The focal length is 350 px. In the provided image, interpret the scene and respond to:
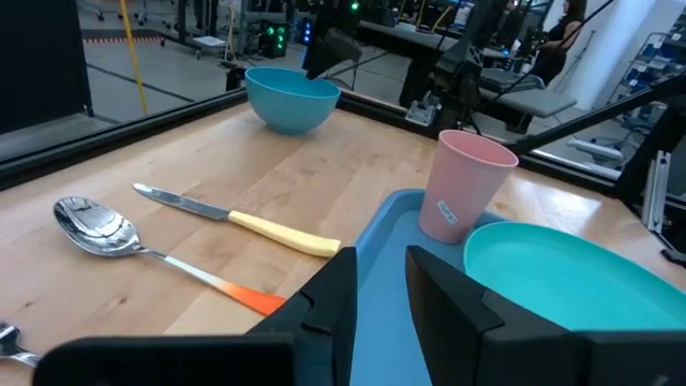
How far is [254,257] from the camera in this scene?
0.966ft

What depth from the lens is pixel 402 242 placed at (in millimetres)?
365

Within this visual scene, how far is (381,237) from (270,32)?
4007mm

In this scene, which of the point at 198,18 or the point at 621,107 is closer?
the point at 621,107

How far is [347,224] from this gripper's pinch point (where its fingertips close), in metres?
0.26

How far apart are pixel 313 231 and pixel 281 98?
0.24m

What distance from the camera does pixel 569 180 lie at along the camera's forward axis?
2.250ft

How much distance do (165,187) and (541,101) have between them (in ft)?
4.37

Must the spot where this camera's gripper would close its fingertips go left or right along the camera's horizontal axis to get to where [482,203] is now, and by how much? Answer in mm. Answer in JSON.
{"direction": "right", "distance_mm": 131}

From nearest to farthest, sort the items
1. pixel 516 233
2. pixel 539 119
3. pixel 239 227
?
1. pixel 239 227
2. pixel 516 233
3. pixel 539 119

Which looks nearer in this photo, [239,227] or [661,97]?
[239,227]

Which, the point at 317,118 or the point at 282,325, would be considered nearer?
the point at 282,325

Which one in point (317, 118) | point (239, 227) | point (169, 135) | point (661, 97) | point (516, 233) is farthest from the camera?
point (661, 97)

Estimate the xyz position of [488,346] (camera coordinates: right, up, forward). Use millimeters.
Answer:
(23, -24, 56)

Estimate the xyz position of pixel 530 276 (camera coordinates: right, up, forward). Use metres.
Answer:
(0.194, -0.084, 0.364)

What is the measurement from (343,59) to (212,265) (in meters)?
0.37

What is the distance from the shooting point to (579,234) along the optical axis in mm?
508

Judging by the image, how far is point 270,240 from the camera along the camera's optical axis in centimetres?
31.9

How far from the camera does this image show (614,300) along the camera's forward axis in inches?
13.94

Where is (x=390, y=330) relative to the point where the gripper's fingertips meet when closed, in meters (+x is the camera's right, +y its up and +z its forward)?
(0.024, -0.083, 0.152)

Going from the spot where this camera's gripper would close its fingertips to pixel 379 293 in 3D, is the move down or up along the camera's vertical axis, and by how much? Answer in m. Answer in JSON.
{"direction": "down", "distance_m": 0.063}

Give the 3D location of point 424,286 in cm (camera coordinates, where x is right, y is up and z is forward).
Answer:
(1.9, -2.2, 8.6)

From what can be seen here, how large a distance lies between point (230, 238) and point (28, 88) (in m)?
2.40

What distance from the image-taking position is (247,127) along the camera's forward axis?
540 mm

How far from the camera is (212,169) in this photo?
0.41 metres

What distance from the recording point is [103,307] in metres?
0.22

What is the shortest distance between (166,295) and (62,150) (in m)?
0.22
